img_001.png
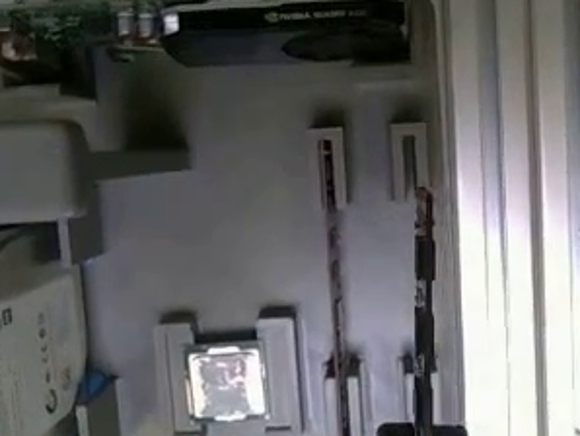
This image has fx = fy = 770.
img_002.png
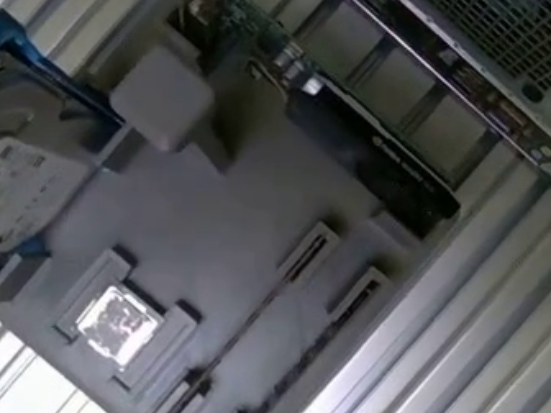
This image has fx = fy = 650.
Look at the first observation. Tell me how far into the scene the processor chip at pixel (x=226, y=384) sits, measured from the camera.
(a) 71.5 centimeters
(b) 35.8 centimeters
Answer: b
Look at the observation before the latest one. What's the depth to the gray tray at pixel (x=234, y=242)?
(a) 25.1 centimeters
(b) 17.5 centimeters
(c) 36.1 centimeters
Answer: c
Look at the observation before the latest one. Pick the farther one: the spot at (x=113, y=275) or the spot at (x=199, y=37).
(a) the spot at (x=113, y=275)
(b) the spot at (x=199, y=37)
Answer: a
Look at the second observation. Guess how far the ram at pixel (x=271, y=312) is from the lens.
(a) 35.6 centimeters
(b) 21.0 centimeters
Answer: a
